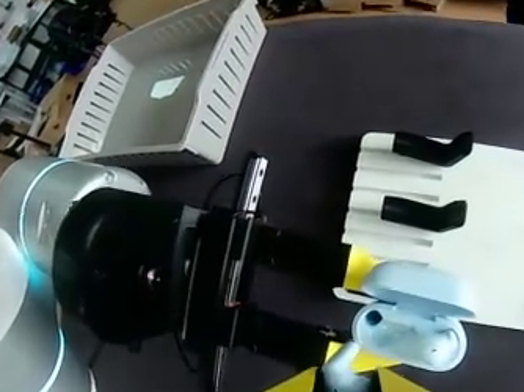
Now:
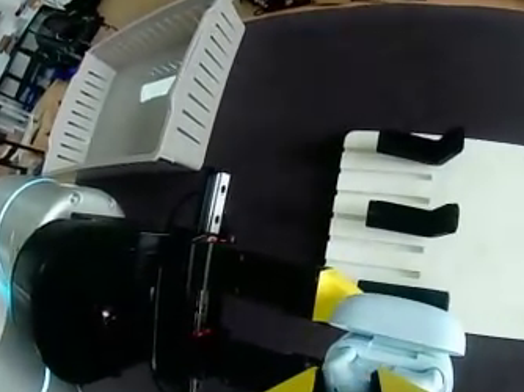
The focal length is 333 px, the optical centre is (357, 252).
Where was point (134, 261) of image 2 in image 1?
[176, 231]
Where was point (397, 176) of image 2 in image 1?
[410, 175]
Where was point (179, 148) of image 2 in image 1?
[202, 140]
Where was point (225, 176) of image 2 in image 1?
[263, 161]
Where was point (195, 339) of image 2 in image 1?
[225, 310]
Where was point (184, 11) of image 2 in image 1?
[208, 11]
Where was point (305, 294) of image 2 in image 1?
[333, 267]
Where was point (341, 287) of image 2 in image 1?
[368, 259]
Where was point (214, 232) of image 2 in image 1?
[251, 210]
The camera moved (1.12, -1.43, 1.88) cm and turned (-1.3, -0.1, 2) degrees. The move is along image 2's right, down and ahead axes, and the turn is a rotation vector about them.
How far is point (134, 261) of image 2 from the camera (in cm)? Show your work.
In image 1: (176, 231)
Lens distortion: too large to triangulate
Depth ≈ 12.4 cm
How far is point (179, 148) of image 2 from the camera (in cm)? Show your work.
In image 1: (202, 140)
Lens distortion: too large to triangulate
Depth ≈ 28.8 cm
